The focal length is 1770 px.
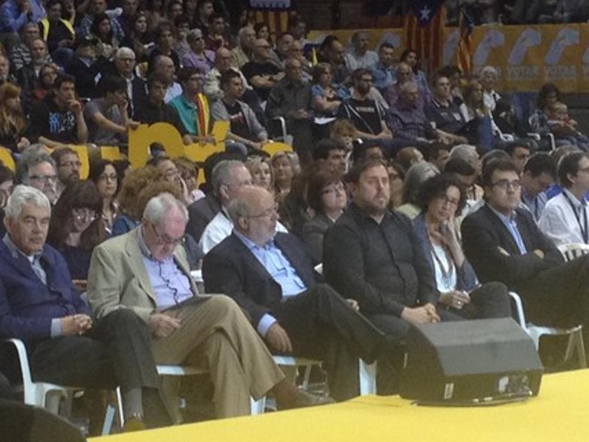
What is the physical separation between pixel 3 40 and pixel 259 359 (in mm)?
9354

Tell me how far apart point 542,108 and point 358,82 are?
92.1 inches

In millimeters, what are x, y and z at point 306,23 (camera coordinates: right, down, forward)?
(158, -2571, 23082)

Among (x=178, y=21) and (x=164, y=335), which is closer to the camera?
(x=164, y=335)

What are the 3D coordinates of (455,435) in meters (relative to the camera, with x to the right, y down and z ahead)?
(0.47, 0.63, 5.20)

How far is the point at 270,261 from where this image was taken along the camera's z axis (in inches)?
319

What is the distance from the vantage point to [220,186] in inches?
379

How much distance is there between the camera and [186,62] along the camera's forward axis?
1752 cm

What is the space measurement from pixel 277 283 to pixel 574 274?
6.02 feet

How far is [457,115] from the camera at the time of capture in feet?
56.0

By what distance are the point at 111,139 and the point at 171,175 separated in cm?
401

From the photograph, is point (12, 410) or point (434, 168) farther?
point (434, 168)

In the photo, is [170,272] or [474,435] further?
[170,272]

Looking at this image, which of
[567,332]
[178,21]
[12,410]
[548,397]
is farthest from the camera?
[178,21]

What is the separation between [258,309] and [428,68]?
43.0 feet

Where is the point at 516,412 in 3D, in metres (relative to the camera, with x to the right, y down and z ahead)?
(0.70, 0.61, 5.61)

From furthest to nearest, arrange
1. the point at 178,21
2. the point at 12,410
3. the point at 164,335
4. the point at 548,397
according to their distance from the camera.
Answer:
the point at 178,21 → the point at 164,335 → the point at 548,397 → the point at 12,410

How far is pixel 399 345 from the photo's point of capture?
7819 mm

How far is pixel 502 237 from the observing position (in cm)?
914

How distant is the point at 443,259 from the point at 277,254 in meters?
0.99

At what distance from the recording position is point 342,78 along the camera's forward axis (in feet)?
61.0

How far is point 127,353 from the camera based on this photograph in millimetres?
7004

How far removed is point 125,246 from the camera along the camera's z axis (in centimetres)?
756
